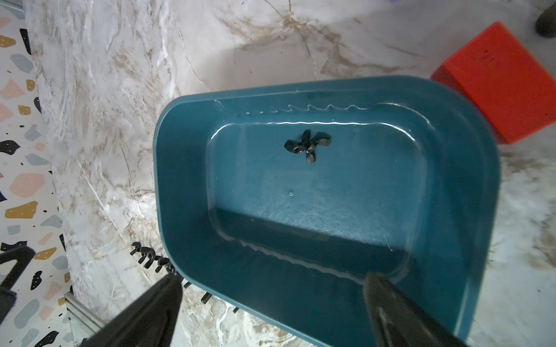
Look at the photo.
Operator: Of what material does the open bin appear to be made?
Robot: The bin appears to be made of plastic.
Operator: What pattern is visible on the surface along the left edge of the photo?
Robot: Multicoloured terrazzo-like chips
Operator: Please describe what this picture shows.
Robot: A teal bin holding a small black winged part rests on a marble-patterned surface, with a red block to its right and more small black parts to its left.
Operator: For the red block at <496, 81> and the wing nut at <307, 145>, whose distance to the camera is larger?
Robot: wing nut
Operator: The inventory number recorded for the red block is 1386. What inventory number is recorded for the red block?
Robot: 1386
